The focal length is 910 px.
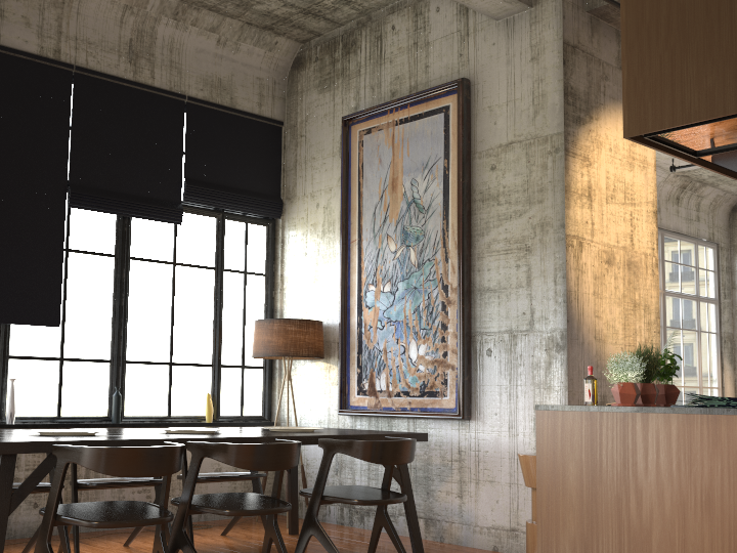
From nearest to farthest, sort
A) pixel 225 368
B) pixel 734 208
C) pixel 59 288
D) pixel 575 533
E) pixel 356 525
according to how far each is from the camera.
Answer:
1. pixel 575 533
2. pixel 59 288
3. pixel 356 525
4. pixel 225 368
5. pixel 734 208

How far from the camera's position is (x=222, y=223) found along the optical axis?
384 inches

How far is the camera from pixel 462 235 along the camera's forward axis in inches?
322

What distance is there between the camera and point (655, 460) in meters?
3.98

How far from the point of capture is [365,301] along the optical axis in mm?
9090

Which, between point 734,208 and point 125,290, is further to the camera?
point 734,208

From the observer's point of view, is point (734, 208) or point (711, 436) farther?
point (734, 208)

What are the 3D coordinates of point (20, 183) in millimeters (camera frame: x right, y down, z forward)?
(-3172, -846, 8161)

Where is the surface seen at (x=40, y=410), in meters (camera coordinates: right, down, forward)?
(-3.01, 1.23, 8.17)

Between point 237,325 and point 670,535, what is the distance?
21.5ft

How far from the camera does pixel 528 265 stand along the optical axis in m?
7.79

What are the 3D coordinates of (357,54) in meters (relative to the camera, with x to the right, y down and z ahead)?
(-0.12, -2.34, 9.65)

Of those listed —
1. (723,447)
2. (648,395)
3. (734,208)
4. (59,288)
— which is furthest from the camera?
(734,208)

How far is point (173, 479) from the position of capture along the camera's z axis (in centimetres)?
897

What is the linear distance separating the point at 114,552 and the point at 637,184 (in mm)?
5597

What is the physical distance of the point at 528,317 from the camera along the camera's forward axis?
304 inches

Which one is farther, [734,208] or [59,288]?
[734,208]

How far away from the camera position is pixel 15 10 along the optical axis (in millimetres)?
8257

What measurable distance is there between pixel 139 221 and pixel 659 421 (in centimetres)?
634

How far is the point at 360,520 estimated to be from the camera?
8.92 metres

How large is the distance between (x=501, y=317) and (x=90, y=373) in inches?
154

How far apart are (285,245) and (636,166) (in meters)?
3.88

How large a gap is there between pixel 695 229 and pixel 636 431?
14114 mm
